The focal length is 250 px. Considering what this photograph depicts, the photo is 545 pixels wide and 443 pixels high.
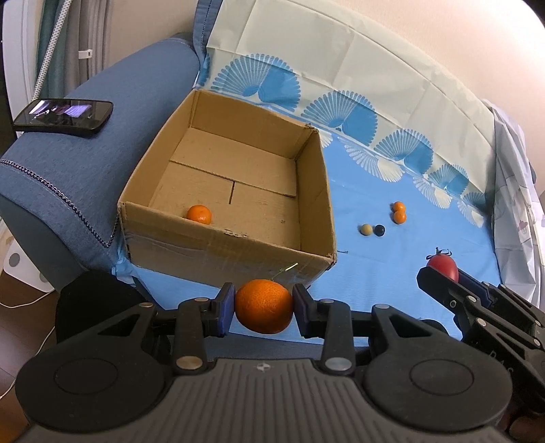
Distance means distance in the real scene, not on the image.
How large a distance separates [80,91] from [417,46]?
1041 millimetres

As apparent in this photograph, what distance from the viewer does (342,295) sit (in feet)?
1.45

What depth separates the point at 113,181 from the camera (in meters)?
0.30

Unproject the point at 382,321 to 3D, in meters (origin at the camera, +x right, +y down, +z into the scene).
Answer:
(0.043, 0.035, 0.082)

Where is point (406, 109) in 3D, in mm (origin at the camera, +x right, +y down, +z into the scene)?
(486, -409, 707)

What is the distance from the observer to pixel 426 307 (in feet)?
1.59

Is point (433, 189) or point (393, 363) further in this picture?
point (433, 189)

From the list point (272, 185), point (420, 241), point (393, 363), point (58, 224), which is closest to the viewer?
point (393, 363)

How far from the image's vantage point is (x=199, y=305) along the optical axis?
0.321 feet

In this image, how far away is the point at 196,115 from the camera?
0.50 metres

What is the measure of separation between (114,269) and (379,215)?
2.005 feet

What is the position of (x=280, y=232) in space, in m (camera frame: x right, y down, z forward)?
(0.026, 0.008, 0.443)

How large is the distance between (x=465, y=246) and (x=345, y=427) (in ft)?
3.18

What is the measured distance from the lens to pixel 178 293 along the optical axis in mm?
347

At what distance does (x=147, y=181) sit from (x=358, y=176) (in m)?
0.57

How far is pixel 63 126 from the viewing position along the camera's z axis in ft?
0.76

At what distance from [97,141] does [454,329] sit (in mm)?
819

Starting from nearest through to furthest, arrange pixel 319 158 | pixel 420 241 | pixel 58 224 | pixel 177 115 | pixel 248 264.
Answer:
1. pixel 58 224
2. pixel 248 264
3. pixel 177 115
4. pixel 319 158
5. pixel 420 241

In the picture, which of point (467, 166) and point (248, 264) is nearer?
point (248, 264)

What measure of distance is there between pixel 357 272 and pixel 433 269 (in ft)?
1.14

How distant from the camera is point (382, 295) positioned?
18.39 inches

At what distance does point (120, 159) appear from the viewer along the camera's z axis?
1.019 ft

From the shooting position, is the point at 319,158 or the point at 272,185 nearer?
the point at 319,158
